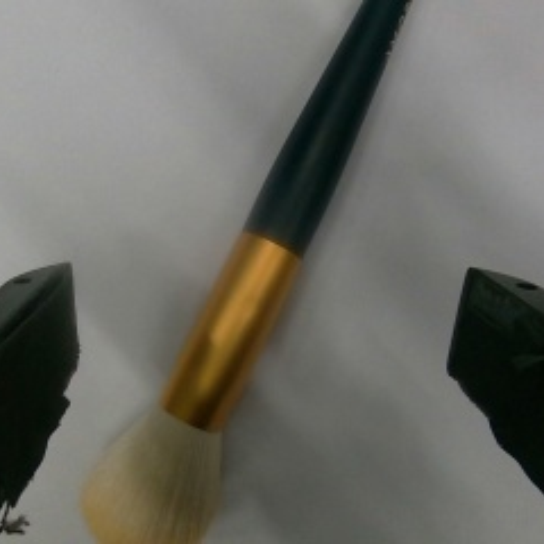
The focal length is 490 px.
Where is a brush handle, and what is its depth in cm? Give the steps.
Position in the image: (300, 184)
Opposite edges: (306, 105), (357, 129)
Span in the image = √((357 − 306)² + (129 − 105)²) = 56 px
Actual span ≈ 1.4 cm
Depth = focal length × actual span ÷ span in the image = 490 × 1.4 ÷ 56 = 12.2 cm
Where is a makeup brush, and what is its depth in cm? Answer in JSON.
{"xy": [150, 493], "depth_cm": 11.1}
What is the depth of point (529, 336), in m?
0.076
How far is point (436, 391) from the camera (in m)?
0.133
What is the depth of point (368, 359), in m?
0.133
